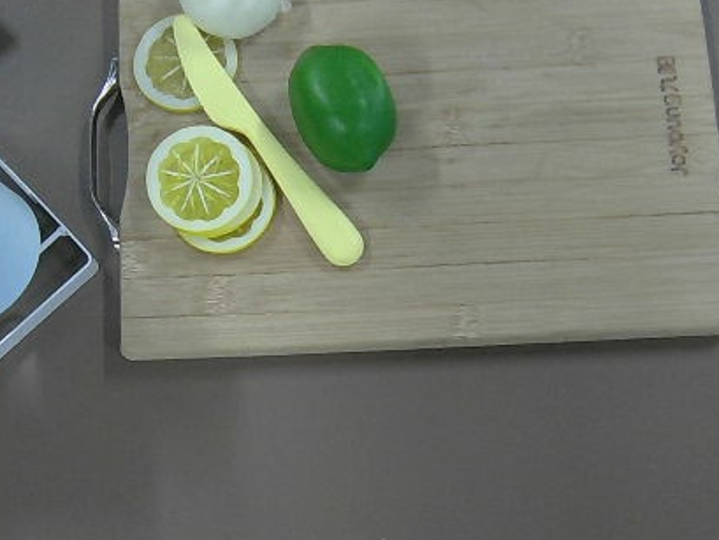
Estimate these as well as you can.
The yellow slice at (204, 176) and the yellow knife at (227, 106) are 2 in apart.
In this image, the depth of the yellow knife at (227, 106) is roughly 18 in.
